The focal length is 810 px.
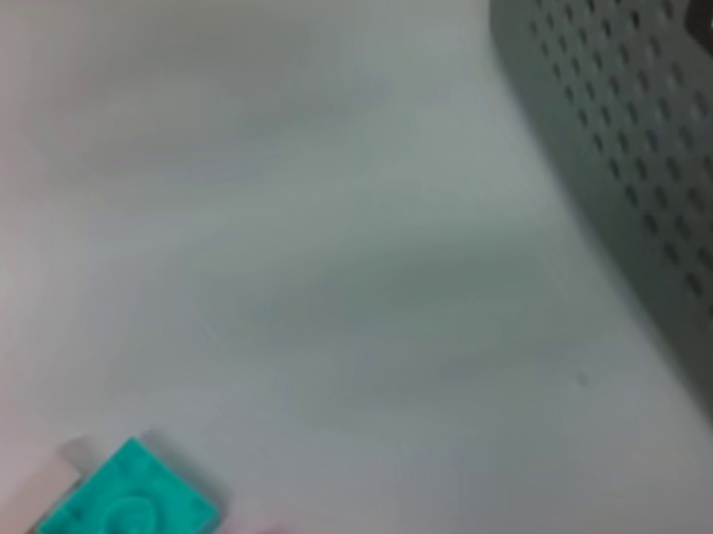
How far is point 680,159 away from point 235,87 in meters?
0.171

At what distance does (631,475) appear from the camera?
0.682ft

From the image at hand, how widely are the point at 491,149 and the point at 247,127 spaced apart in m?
0.085

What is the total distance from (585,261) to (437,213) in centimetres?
4.8

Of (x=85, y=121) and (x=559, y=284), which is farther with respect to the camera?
(x=85, y=121)

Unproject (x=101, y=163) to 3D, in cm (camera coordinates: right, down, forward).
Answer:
(-8.7, -3.5, 28.1)

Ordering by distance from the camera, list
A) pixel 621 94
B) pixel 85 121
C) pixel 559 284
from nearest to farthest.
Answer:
pixel 621 94
pixel 559 284
pixel 85 121

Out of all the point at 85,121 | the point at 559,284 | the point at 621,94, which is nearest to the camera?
the point at 621,94

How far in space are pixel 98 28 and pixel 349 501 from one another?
0.704 feet

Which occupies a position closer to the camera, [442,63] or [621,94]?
[621,94]

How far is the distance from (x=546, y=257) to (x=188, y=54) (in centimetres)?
15.7

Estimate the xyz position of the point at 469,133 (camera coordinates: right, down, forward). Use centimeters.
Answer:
(3.9, -4.6, 28.1)

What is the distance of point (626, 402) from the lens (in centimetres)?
22.0

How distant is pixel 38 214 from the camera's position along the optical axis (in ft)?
0.881

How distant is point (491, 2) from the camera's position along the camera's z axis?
27.0 centimetres

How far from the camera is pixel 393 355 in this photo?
232 mm

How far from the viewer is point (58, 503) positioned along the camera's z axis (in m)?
0.206

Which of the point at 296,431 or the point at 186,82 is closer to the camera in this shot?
the point at 296,431

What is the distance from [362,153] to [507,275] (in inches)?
2.69

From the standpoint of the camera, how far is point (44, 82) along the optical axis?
0.305m

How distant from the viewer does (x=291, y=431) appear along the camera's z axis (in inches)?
8.65

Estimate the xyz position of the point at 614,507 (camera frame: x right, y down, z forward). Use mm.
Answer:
(65, 61, 203)

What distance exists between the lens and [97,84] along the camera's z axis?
304mm
